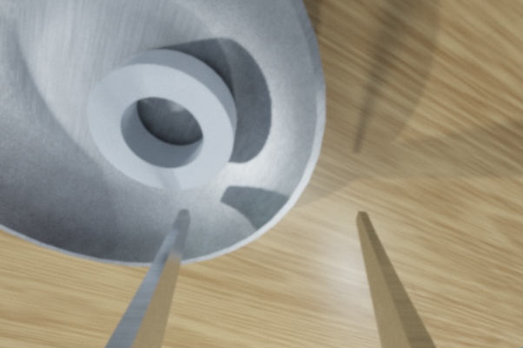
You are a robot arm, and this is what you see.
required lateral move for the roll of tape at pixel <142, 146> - Left
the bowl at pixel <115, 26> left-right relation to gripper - Left
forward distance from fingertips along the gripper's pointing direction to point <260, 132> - 1.6 centimetres
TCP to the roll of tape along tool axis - 0.9 centimetres
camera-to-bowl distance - 11.6 centimetres
